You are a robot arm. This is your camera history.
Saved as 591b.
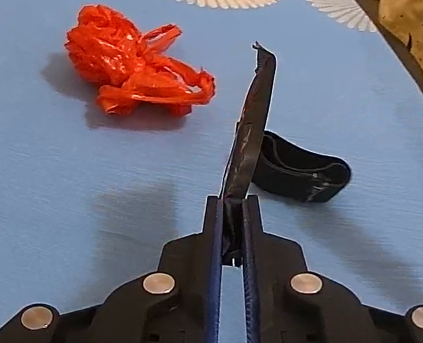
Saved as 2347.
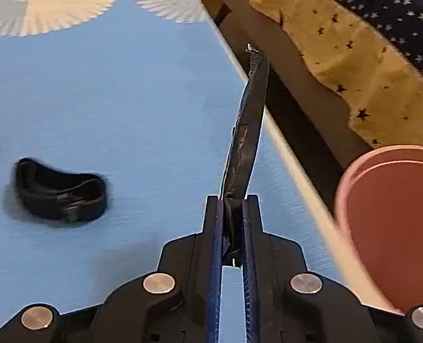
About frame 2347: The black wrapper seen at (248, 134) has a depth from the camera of fourteen centimetres.
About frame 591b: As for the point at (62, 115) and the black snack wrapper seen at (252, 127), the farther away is the point at (62, 115).
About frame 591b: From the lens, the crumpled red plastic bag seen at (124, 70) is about twenty-five centimetres away.
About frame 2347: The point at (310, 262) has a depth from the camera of twenty-four centimetres.
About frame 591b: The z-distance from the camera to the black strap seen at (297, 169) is twenty-four centimetres.
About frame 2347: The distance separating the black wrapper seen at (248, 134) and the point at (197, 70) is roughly twenty-seven centimetres.
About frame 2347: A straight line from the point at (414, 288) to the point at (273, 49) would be sixty-two centimetres long.
